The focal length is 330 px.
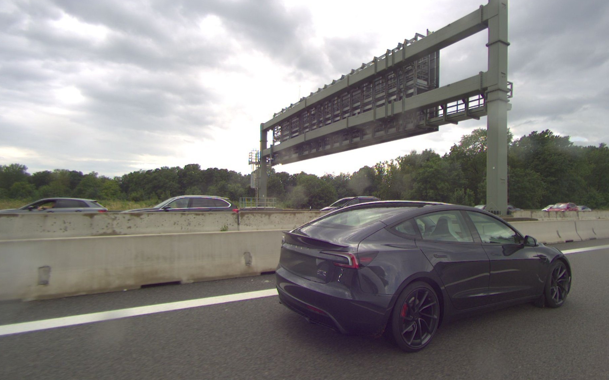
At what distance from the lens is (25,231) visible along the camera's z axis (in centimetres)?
801

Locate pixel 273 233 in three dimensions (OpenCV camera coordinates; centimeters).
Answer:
(-35, 49, 382)

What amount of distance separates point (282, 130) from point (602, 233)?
88.2ft

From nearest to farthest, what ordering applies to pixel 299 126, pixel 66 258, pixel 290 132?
pixel 66 258 < pixel 299 126 < pixel 290 132

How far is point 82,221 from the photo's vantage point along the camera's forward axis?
859 centimetres

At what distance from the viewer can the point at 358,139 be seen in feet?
77.6

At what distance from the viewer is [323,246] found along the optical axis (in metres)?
2.86

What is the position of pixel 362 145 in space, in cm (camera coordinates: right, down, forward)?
(444, -328, 2493)

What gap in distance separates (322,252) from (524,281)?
5.20 metres

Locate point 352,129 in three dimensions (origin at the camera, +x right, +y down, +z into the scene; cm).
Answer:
(384, -459, 2608)

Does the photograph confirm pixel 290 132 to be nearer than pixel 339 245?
No

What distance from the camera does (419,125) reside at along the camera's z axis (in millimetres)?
19087

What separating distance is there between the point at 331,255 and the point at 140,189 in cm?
6899

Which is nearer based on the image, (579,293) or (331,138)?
(579,293)

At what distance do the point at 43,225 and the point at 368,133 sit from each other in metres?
18.8

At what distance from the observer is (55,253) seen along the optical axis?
4.75 meters

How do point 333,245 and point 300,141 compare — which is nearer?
point 333,245

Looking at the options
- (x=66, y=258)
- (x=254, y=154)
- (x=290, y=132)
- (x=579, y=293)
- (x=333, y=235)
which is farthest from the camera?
(x=254, y=154)

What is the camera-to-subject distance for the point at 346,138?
88.1ft

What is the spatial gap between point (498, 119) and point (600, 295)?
1061cm

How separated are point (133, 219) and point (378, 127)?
18456 mm

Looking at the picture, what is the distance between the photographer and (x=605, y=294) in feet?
17.2

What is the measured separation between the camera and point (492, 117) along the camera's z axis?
46.2 feet
